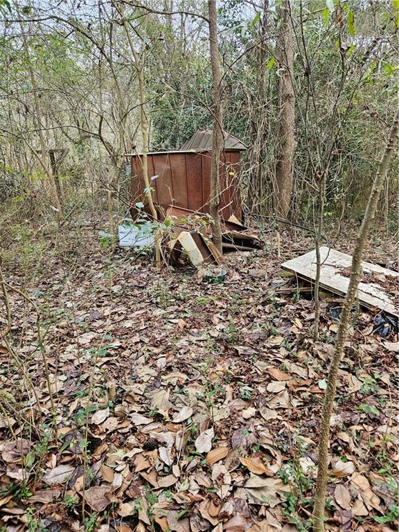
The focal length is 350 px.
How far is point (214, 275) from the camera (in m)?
4.117
